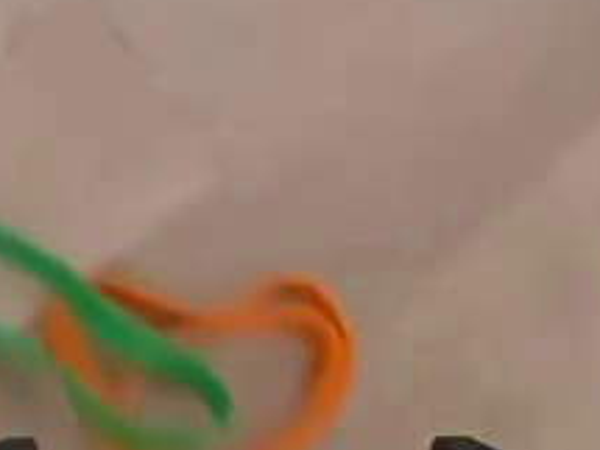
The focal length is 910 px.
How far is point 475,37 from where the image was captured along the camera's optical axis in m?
0.246

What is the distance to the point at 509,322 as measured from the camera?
0.751 feet

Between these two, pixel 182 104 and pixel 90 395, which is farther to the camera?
pixel 182 104

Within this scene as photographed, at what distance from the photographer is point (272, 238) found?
0.198 meters

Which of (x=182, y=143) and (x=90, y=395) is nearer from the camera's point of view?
(x=90, y=395)

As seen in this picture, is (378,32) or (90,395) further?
(378,32)

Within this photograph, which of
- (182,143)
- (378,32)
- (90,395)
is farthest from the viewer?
(378,32)

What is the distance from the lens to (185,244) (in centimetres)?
18.6

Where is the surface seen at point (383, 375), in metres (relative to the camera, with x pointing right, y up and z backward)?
(0.018, -0.034, -0.205)

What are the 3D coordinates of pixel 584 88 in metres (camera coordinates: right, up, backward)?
(0.074, 0.035, -0.263)

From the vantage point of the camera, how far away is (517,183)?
0.242m

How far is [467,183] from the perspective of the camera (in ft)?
0.763

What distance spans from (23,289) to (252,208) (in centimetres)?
5.4

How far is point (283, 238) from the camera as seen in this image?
0.655 ft

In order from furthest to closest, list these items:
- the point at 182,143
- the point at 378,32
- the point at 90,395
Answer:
the point at 378,32 > the point at 182,143 > the point at 90,395

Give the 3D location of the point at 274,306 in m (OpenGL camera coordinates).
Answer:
(-0.006, -0.017, -0.191)

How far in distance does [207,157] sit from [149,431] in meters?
0.060

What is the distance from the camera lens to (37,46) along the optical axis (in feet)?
0.589

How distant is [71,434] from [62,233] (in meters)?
0.039

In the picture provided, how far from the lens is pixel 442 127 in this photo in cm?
23.2

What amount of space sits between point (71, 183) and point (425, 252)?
8.7 cm

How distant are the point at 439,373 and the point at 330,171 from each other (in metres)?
0.053

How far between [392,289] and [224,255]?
0.141ft
